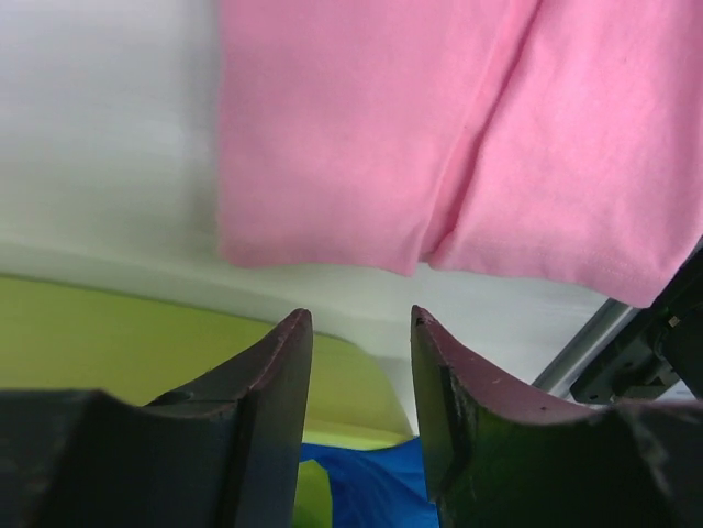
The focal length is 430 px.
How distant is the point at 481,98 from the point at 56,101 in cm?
16.2

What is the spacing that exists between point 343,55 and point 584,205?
137 millimetres

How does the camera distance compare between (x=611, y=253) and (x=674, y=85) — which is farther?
(x=611, y=253)

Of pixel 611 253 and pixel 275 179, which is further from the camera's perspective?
pixel 611 253

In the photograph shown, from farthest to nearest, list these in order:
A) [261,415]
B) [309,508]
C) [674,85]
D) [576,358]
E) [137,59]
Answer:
[309,508] → [576,358] → [674,85] → [137,59] → [261,415]

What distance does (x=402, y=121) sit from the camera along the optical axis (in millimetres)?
172

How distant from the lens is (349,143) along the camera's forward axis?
0.177m

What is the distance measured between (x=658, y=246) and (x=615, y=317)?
0.071 meters

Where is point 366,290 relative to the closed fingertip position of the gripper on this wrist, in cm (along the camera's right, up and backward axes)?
(0.4, 0.5, -8.9)

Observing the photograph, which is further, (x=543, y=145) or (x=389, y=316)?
(x=389, y=316)

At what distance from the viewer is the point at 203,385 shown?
0.081 meters

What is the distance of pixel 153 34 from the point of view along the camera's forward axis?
0.480ft

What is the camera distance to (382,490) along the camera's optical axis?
0.833 feet

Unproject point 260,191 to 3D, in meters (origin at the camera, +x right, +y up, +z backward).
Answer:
(-0.042, 0.032, -0.189)

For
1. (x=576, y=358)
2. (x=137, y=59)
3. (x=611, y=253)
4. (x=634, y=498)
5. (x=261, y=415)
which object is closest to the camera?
(x=634, y=498)

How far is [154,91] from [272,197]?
0.061m

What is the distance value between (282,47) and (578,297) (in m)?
0.214

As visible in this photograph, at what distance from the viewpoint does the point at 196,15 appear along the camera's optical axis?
0.472 feet

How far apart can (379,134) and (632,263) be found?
0.492ft

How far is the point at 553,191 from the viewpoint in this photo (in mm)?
201

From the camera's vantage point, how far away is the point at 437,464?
93mm

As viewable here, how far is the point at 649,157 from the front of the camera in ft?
0.641

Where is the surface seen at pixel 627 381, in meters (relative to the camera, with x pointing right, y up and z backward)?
(0.197, -0.085, -0.309)

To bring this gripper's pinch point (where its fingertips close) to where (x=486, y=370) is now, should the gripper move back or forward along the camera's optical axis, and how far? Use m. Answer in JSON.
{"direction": "back", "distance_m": 0.058}

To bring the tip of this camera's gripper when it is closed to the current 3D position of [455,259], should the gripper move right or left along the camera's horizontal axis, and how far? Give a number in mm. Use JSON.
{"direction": "right", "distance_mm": 48}

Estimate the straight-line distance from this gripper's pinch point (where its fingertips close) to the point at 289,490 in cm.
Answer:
6.0

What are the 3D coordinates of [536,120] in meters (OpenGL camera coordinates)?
(0.074, 0.059, -0.176)
